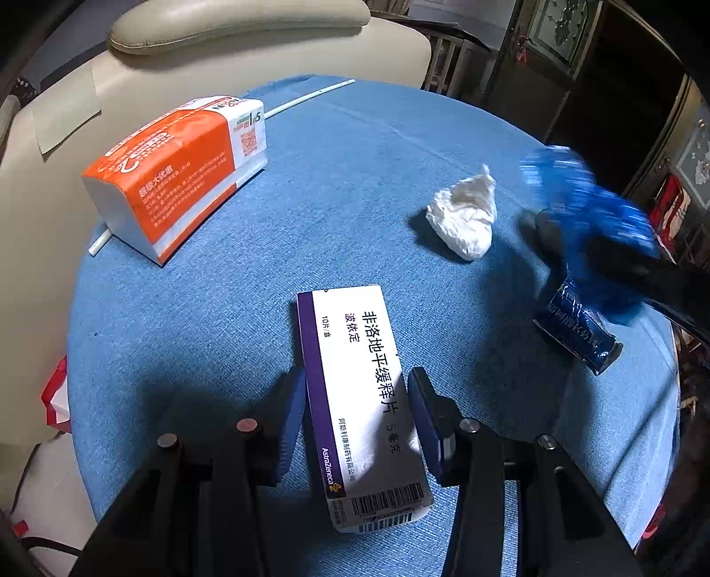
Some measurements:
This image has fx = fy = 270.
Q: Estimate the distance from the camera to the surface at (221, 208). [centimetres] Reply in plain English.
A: It's roughly 18.0 cm from the lens.
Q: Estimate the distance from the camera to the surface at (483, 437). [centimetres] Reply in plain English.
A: It's roughly 6.8 cm from the lens.
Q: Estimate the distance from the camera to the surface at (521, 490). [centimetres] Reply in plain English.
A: It's roughly 5.6 cm from the lens.
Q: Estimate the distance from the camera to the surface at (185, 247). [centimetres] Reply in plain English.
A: It's roughly 15.8 cm from the lens.
